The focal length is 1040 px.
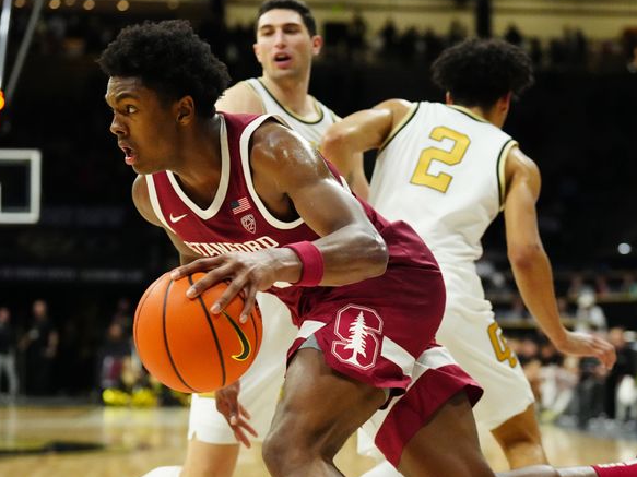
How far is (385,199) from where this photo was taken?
156 inches

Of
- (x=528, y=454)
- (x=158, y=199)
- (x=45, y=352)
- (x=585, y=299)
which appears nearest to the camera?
(x=158, y=199)

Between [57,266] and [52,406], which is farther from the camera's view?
[57,266]

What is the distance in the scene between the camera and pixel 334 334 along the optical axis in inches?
108

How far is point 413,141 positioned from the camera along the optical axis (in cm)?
394

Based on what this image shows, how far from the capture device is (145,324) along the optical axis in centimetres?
270

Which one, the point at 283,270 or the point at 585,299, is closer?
the point at 283,270

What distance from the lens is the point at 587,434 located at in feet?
36.6

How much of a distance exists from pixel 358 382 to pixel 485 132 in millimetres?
1566

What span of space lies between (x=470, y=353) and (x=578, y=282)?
1274 centimetres

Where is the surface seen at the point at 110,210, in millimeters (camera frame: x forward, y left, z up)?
(19937, 3945, 539)

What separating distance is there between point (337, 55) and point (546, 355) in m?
10.8

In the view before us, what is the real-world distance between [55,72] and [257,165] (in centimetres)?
2072

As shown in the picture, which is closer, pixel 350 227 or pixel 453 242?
pixel 350 227

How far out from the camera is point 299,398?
8.67 ft

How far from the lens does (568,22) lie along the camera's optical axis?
24944 mm

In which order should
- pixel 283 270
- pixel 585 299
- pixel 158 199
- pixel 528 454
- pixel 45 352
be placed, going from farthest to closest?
pixel 45 352 > pixel 585 299 > pixel 528 454 > pixel 158 199 > pixel 283 270

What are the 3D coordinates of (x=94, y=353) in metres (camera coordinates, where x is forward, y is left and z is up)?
(20.26, 4.33, -2.22)

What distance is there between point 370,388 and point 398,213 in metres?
1.25

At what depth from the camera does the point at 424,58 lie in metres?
22.8

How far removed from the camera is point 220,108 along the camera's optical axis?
4070 millimetres

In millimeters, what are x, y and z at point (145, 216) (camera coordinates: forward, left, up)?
(3371, 555, 70)

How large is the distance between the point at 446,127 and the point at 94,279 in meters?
16.0
